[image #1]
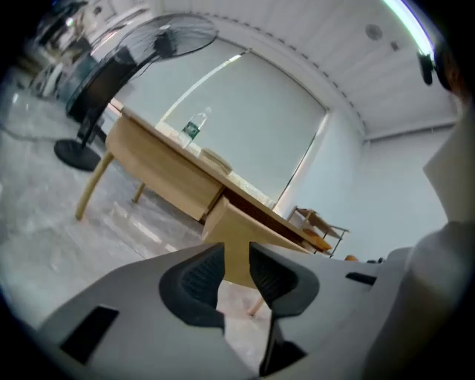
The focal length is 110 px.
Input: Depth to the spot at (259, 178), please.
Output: The camera is separated from the spot at (259, 178) by 1.46 m.
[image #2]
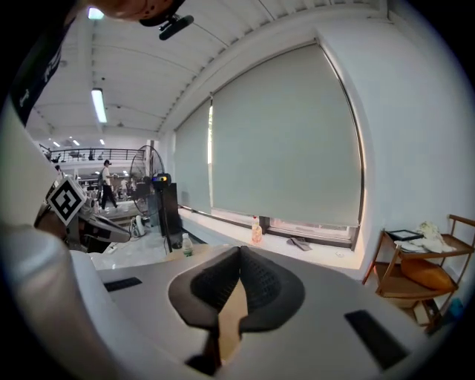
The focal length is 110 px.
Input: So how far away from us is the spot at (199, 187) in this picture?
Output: The scene depth at the spot at (199, 187) is 2.12 m.
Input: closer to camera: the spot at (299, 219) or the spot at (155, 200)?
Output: Of the spot at (299, 219) and the spot at (155, 200), the shallower in depth is the spot at (299, 219).
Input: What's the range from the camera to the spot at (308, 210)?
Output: Relative to the camera, the spot at (308, 210) sits at a depth of 0.96 m.
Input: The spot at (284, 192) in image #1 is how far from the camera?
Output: The picture puts the spot at (284, 192) in image #1 at a depth of 1.50 m.
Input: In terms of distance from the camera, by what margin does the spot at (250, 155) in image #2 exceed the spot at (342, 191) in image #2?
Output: Along the optical axis, the spot at (250, 155) in image #2 is offset behind the spot at (342, 191) in image #2 by 0.56 m.
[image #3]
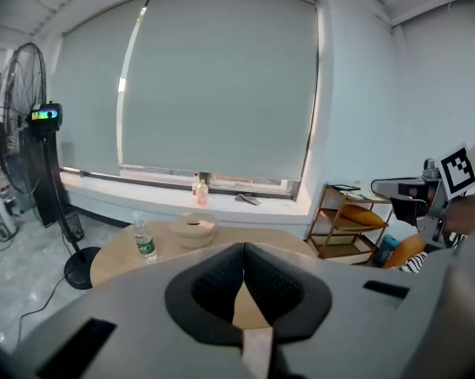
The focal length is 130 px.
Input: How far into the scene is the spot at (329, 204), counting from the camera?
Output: The scene depth at the spot at (329, 204) is 1.14 m.
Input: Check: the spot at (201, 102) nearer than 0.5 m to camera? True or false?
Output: false
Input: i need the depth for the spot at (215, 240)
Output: The estimated depth of the spot at (215, 240) from the camera is 0.72 m.
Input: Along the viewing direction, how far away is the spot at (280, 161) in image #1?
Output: Relative to the camera, the spot at (280, 161) in image #1 sits at a depth of 1.50 m.
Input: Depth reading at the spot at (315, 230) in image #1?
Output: The range from the camera to the spot at (315, 230) in image #1 is 1.39 m.
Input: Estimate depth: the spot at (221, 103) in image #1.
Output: The range from the camera to the spot at (221, 103) in image #1 is 1.33 m.
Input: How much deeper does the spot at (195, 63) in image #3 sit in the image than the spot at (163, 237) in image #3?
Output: The extra depth of the spot at (195, 63) in image #3 over the spot at (163, 237) in image #3 is 0.20 m.
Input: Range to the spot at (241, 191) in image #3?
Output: The range from the camera to the spot at (241, 191) in image #3 is 1.45 m.
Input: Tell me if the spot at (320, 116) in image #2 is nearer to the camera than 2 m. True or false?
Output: true
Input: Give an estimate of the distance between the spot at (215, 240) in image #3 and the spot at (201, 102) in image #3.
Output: Measured in 3D, the distance from the spot at (215, 240) in image #3 to the spot at (201, 102) in image #3 is 1.08 m.
